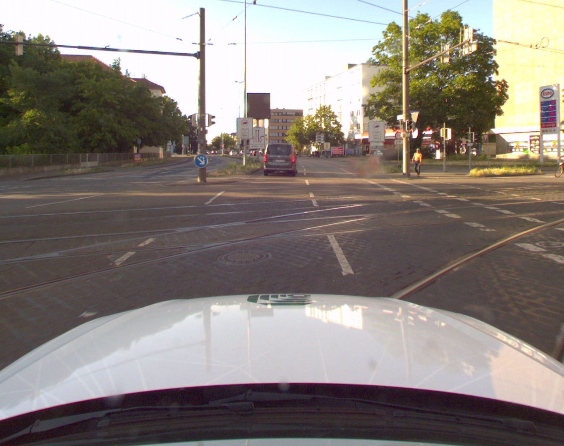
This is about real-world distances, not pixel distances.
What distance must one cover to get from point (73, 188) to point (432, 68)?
123ft

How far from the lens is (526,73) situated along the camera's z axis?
49070mm

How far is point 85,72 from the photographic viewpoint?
46.5m

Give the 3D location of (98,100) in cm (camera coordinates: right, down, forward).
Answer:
(-2027, -1310, 4056)

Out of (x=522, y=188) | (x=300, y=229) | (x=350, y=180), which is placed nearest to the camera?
(x=300, y=229)

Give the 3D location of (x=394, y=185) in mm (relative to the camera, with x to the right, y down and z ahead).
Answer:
(5044, -1724, 17639)

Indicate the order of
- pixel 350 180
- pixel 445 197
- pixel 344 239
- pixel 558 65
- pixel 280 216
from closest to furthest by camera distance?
pixel 344 239
pixel 280 216
pixel 445 197
pixel 350 180
pixel 558 65

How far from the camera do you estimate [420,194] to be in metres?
14.2

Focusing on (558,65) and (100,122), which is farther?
(558,65)

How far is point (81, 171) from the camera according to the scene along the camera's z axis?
29583 mm

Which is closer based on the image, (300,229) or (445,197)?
(300,229)

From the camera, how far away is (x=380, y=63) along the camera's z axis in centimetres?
3860

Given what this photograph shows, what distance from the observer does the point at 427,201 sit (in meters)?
12.0

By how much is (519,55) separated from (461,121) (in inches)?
1021

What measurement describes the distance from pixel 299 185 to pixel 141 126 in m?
36.1

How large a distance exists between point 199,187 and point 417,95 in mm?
25732

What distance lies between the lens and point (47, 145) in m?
29.7

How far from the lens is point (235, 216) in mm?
9340

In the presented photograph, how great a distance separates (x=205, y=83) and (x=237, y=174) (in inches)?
276

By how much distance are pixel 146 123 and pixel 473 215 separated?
41.5 meters

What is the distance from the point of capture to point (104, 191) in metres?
15.4

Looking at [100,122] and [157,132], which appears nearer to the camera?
[100,122]

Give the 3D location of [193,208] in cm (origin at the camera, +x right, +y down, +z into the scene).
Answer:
(-241, -40, 1063)
